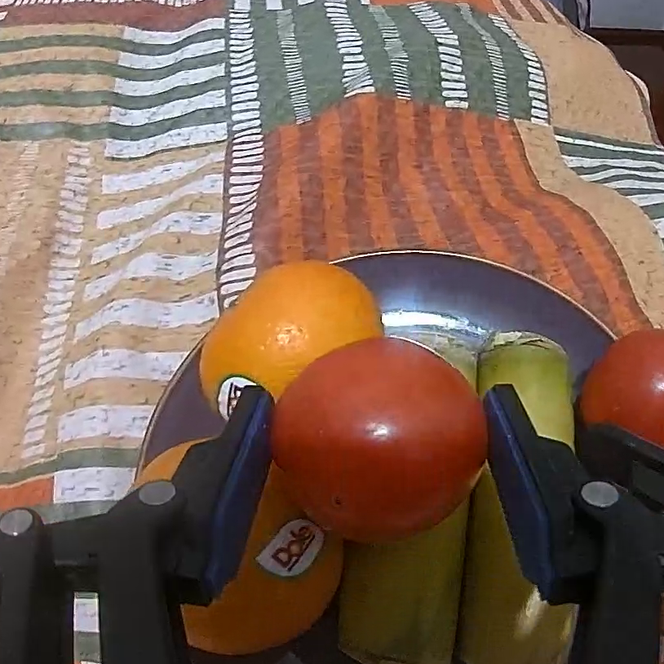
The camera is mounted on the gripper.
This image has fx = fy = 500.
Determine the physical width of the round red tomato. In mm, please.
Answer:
46
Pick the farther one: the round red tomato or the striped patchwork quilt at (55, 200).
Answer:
striped patchwork quilt
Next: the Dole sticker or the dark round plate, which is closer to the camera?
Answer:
Dole sticker
